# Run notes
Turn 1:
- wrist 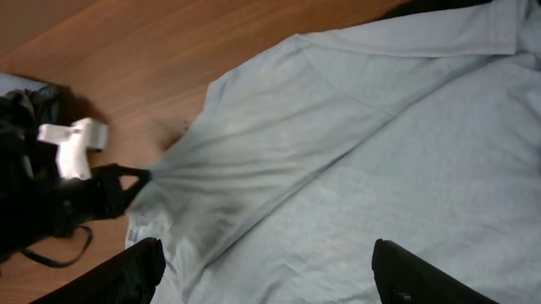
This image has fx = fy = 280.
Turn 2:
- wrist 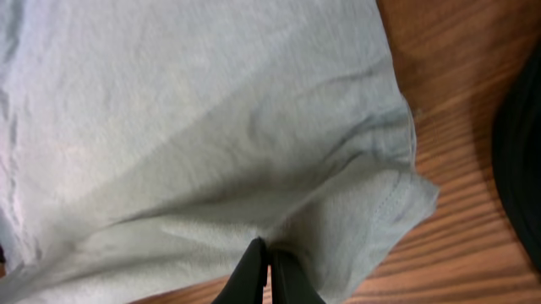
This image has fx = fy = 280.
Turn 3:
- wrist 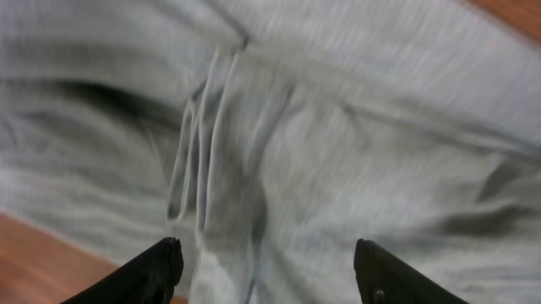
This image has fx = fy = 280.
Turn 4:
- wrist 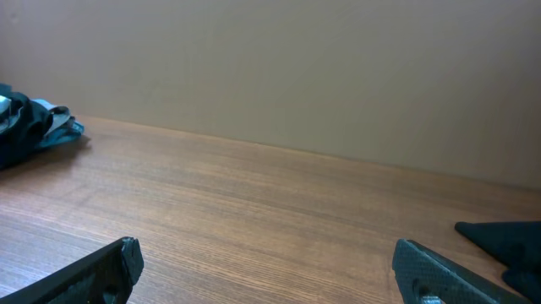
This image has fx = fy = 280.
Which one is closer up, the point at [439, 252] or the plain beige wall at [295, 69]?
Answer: The point at [439, 252].
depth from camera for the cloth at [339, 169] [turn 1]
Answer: Approximately 0.332 m.
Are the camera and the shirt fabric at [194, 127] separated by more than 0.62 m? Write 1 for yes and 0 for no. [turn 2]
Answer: 0
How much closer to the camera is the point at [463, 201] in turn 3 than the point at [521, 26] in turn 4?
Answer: 0.316 m.
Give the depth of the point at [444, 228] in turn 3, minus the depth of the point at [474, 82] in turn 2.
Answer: -0.043 m.
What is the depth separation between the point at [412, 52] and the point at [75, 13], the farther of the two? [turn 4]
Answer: Approximately 0.149 m.
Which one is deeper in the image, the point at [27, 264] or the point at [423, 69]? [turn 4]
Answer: The point at [423, 69].
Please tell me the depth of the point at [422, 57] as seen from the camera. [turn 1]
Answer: Approximately 0.306 m.
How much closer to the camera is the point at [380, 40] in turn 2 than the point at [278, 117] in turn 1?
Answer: 0.179 m.
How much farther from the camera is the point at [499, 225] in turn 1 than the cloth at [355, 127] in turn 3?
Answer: 0.151 m.
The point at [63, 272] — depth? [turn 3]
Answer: Approximately 0.188 m.
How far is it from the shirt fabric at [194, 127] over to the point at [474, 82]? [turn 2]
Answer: Approximately 0.223 m.
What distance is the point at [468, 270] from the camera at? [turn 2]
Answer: Approximately 0.198 m.
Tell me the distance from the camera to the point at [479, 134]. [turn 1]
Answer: Approximately 0.282 m.
